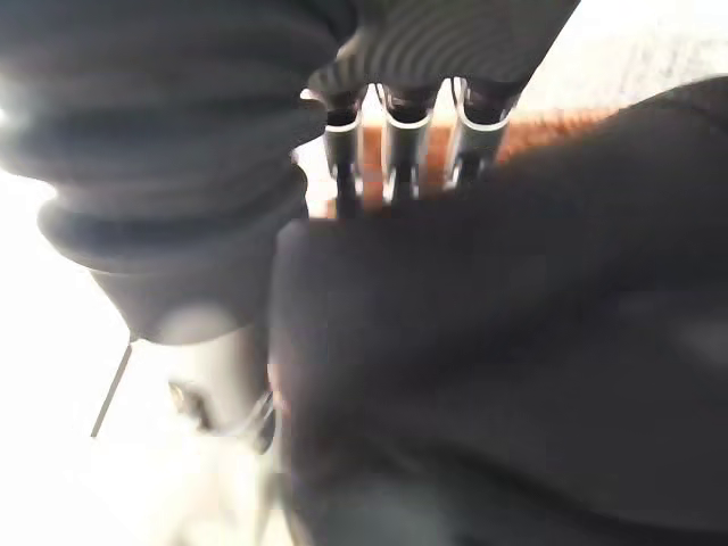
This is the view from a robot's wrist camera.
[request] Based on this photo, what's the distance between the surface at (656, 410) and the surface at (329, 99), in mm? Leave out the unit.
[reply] 97
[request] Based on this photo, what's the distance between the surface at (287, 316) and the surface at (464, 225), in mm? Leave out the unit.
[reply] 48
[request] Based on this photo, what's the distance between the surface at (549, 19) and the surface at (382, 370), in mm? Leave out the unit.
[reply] 67
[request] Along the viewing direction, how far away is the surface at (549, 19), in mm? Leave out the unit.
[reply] 52
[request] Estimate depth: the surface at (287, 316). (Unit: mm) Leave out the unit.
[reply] 83
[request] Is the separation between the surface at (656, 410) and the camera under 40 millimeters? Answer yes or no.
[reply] No
